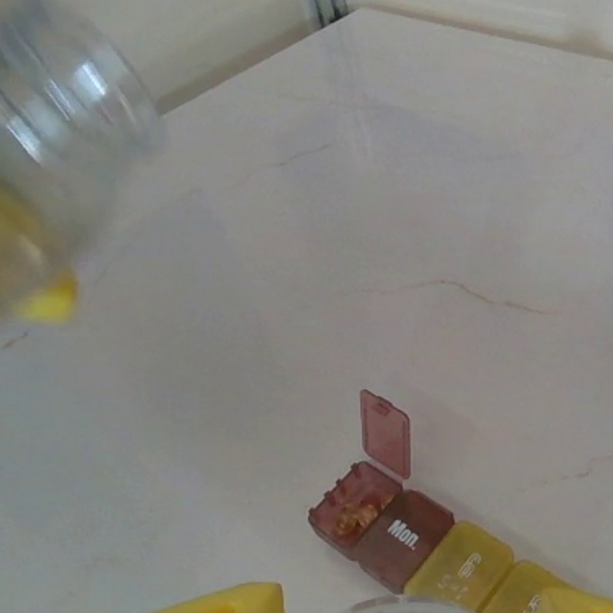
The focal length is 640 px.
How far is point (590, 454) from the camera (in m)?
0.301
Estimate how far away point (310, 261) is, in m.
0.433
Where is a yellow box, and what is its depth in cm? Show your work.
Pixel: (470, 560)
Edges: (433, 551), (489, 594)
Span in the image = √((489 − 433)² + (594 − 551)²) = 71 px
True span ≈ 2.8 cm
Distance from the camera = focal length × true span / span in the image = 640 × 2.8 / 71 = 25.2 cm
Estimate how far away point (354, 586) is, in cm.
27.7
